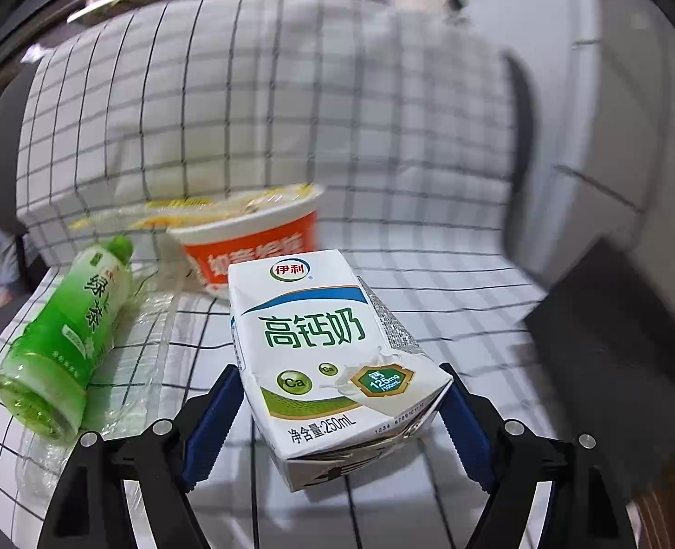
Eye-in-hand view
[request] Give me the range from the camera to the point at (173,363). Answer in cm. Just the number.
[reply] 17
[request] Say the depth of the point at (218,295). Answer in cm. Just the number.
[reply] 22
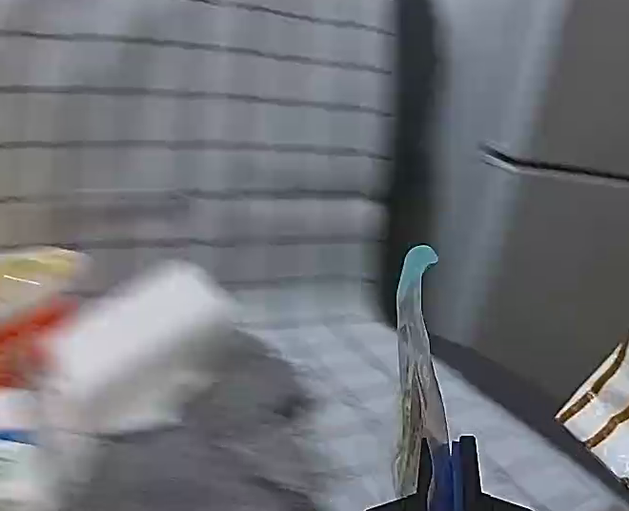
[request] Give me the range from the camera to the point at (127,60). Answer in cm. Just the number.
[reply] 41
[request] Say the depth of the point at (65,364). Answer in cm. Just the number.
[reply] 29
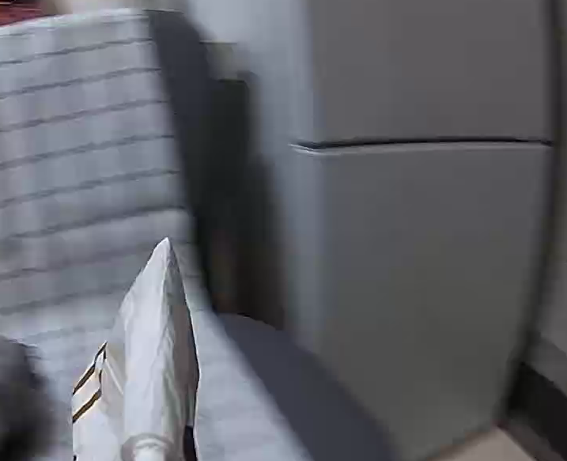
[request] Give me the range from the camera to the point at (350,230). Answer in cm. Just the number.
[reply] 59
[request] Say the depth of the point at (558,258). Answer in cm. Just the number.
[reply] 87
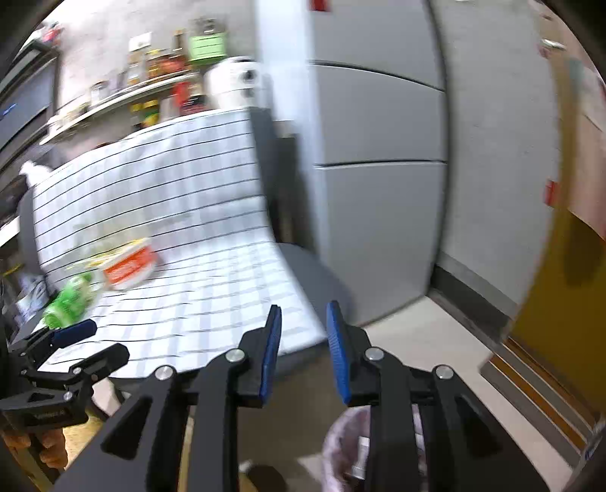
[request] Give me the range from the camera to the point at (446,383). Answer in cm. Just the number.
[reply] 6
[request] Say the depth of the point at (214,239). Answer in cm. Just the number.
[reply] 53
